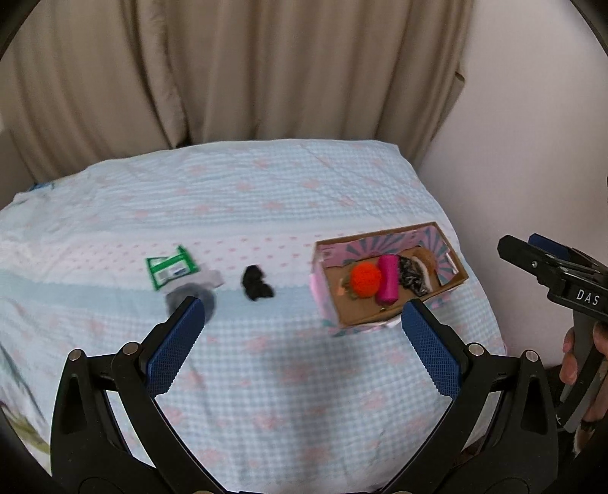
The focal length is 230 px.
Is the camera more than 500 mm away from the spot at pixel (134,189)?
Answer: Yes
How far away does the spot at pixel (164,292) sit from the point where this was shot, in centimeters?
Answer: Roughly 44.0 cm
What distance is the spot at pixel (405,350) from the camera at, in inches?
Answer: Roughly 16.0 in
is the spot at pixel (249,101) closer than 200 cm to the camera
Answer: Yes
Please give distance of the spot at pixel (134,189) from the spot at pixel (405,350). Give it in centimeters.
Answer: Roughly 86.8 cm
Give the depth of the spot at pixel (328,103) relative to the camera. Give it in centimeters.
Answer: Roughly 76.1 cm
